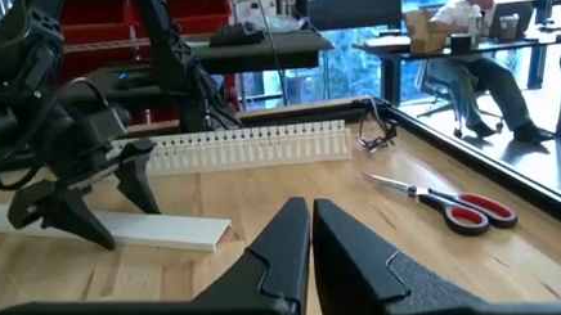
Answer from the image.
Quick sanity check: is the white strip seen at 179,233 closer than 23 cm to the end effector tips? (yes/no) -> No
